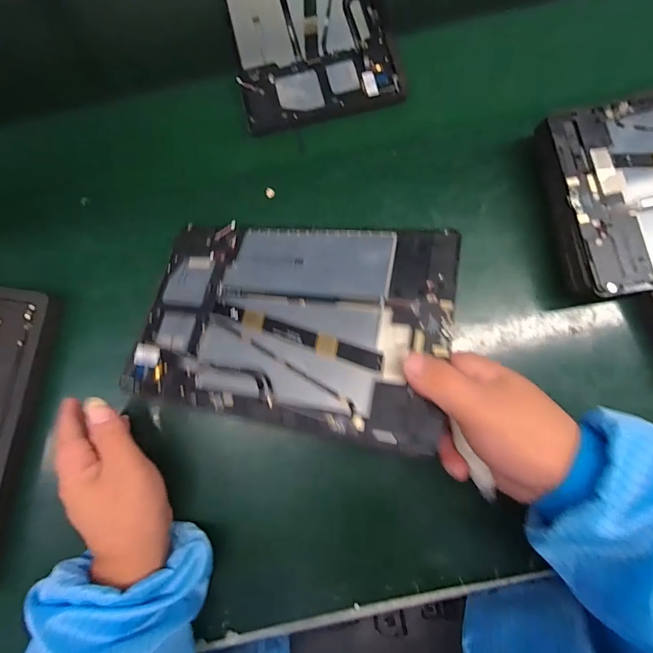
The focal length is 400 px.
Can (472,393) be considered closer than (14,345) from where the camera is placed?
Yes

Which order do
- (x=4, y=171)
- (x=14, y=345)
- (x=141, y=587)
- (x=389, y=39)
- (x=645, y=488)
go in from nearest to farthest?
(x=645, y=488) → (x=141, y=587) → (x=14, y=345) → (x=389, y=39) → (x=4, y=171)

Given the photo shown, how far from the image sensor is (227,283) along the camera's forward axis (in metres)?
0.322

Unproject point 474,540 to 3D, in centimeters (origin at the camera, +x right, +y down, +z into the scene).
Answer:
(11.6, 16.7, 32.3)

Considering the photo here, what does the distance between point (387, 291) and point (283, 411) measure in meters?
0.109

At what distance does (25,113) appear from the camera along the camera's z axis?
1.792 ft

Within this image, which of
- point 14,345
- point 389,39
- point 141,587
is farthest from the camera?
point 389,39

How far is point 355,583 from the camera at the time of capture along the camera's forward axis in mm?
324

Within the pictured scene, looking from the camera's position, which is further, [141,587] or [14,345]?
[14,345]

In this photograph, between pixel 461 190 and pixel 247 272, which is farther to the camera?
pixel 461 190

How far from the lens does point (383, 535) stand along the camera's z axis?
1.075 ft

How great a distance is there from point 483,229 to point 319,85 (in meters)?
0.212

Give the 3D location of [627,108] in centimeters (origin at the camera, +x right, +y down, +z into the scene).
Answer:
(24.4, -17.8, 31.4)

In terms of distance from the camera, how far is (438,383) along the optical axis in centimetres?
23.4

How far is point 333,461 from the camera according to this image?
344 millimetres

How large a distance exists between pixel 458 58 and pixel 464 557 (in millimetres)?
459

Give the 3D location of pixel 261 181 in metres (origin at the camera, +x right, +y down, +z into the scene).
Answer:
(-0.064, -0.142, 0.379)

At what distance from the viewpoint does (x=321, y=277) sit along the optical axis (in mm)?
300

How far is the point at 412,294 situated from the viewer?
0.271 metres

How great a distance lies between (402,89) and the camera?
37.4 cm

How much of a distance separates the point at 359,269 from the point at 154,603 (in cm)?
26.2

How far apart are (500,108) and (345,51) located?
0.162 meters
